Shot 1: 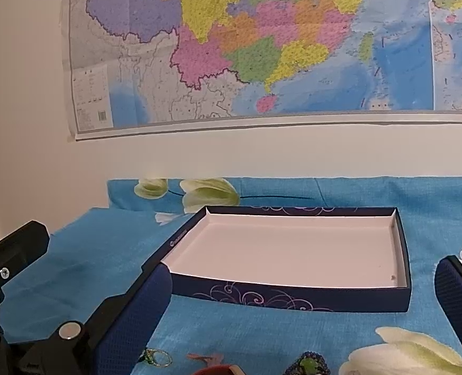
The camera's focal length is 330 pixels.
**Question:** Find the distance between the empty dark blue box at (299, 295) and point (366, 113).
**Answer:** I'd say 32.1 cm.

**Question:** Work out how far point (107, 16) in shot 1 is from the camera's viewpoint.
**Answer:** I'd say 60.6 cm.

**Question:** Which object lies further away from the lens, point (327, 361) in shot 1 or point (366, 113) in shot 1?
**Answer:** Point (366, 113) in shot 1 is the farther one.

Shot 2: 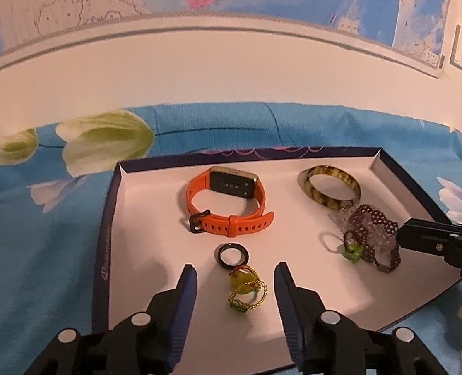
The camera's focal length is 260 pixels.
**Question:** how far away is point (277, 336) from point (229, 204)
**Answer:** I get 11.8 cm.

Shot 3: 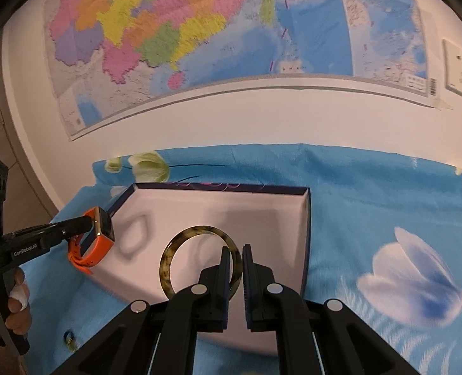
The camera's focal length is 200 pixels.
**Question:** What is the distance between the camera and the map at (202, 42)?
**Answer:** The depth is 23.5 cm.

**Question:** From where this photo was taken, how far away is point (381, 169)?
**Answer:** Roughly 23.4 cm.

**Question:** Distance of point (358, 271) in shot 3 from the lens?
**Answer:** 15.0 cm or so.

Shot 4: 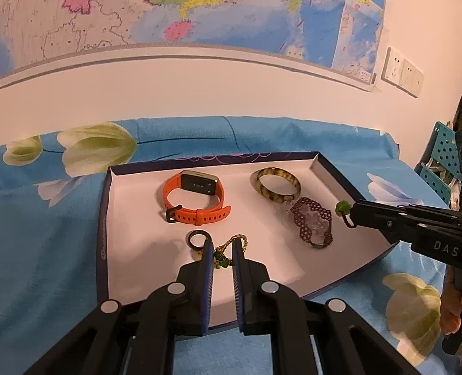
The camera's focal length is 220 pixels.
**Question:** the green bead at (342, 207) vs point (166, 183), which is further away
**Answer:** Point (166, 183) is the more distant one.

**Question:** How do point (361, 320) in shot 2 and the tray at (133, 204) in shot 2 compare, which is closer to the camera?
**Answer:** Closer: point (361, 320) in shot 2

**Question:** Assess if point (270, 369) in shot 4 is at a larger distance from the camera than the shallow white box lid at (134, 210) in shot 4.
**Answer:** No

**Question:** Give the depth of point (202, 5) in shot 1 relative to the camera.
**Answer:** Approximately 51.7 cm.

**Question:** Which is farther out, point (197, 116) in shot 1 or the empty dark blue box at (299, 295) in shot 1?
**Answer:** I think point (197, 116) in shot 1.

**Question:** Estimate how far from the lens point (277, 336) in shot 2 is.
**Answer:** 13.4 cm, roughly.

